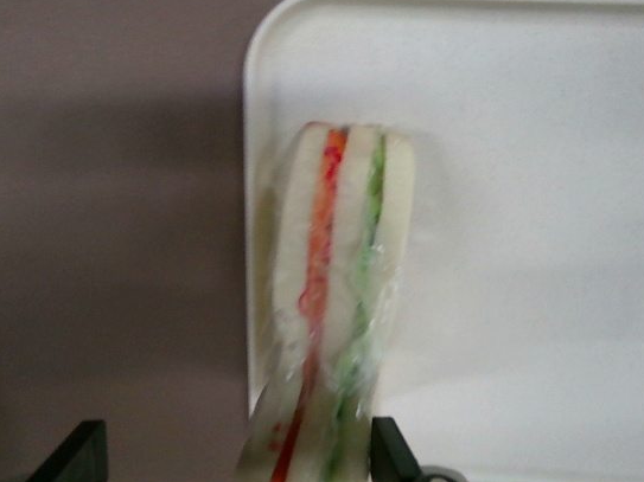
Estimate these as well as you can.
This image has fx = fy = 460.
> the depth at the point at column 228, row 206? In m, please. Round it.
0.22
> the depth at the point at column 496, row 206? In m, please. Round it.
0.22
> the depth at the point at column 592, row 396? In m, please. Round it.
0.26
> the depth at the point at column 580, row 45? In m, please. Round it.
0.20
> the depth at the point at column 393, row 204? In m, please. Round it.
0.15
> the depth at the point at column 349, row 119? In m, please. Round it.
0.20
